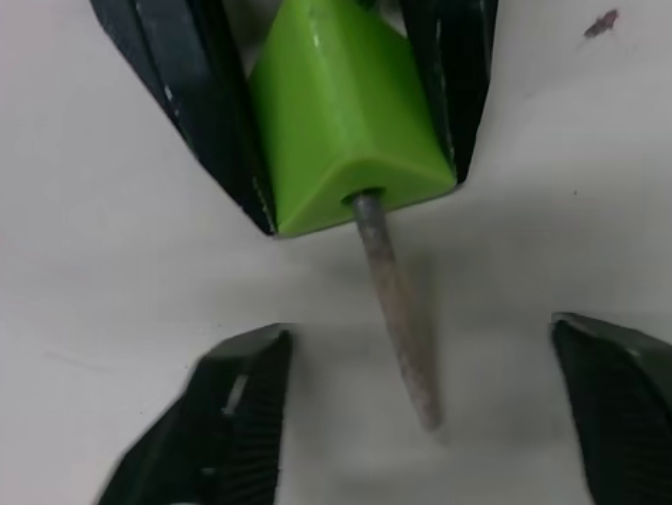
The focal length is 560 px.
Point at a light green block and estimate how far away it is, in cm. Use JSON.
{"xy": [345, 123], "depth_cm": 7.6}
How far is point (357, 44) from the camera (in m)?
0.08
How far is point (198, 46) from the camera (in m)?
0.08
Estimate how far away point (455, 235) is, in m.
0.10
